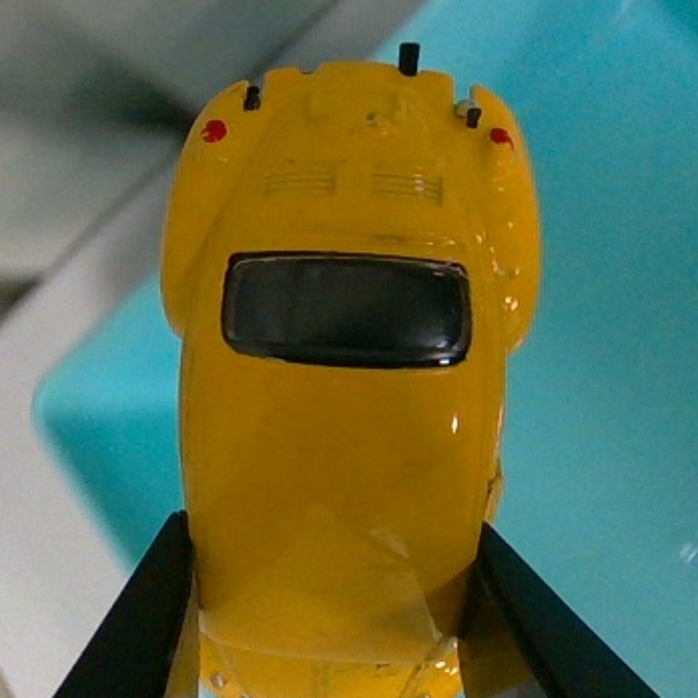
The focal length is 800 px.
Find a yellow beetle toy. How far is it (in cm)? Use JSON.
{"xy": [341, 406], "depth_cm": 8.6}
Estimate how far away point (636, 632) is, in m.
0.27
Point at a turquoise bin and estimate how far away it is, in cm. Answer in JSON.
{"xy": [682, 323], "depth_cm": 26.3}
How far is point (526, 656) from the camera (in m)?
0.07
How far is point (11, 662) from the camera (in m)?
0.36
